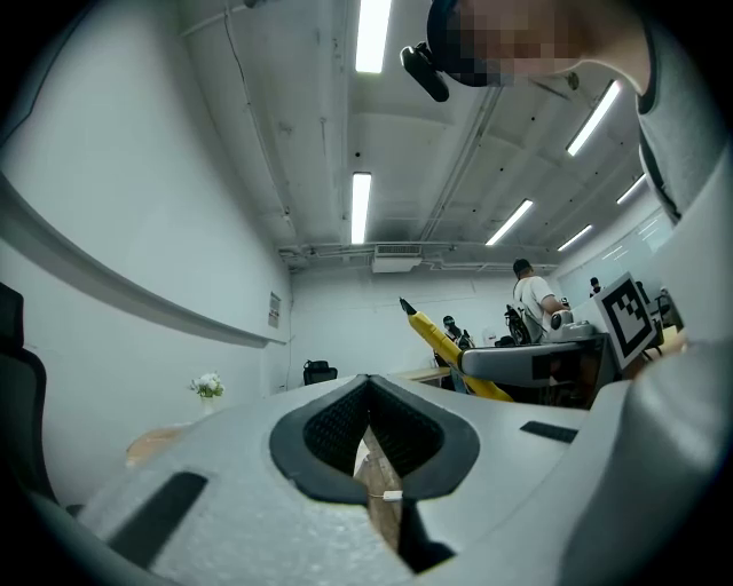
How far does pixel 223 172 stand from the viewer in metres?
1.26

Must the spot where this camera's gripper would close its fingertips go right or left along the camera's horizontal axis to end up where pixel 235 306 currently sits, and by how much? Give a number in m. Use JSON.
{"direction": "left", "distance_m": 1.377}

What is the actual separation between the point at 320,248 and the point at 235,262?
67.43 inches

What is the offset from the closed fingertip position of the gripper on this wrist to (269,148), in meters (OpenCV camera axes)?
(-1.009, -1.549, 1.284)

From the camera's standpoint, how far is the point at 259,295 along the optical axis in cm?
212.5

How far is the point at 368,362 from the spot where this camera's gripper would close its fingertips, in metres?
3.17

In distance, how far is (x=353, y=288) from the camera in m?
3.49

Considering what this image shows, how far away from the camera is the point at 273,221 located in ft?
7.54

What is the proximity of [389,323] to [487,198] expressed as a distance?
309.1 cm

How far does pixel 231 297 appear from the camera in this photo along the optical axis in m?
1.54

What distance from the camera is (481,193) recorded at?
101.27 inches

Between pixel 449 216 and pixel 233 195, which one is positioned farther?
pixel 449 216

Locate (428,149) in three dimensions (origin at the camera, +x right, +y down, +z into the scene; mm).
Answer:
(825, -1788, 1777)

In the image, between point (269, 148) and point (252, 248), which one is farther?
point (252, 248)

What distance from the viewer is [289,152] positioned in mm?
1581

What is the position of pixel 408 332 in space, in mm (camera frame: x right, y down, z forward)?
(859, 851, 3253)

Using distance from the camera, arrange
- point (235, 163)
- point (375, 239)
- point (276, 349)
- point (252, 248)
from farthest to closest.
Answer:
1. point (375, 239)
2. point (276, 349)
3. point (252, 248)
4. point (235, 163)

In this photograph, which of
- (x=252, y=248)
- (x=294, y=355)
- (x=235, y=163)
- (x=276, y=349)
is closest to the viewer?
(x=235, y=163)

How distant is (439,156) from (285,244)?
106.73 inches

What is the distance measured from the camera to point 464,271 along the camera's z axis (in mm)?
3865

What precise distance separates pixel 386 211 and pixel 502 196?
7.762 ft

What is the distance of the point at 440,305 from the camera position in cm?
349.8

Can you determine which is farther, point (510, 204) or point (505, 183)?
point (510, 204)

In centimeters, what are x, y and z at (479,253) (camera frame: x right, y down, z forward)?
(288.5, -89.2, 382.6)

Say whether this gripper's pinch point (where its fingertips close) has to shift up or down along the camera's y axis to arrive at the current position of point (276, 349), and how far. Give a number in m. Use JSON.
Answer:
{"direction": "down", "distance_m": 0.943}

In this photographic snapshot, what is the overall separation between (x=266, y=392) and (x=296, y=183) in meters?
2.91

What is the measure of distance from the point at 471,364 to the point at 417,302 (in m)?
3.50
